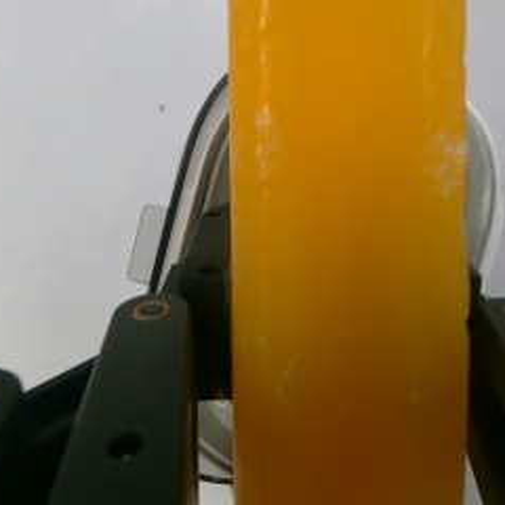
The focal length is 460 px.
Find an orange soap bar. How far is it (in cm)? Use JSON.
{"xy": [350, 268], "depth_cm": 6.9}
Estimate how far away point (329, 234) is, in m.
0.069
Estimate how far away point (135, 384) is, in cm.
6.1
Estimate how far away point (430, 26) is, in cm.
6.8
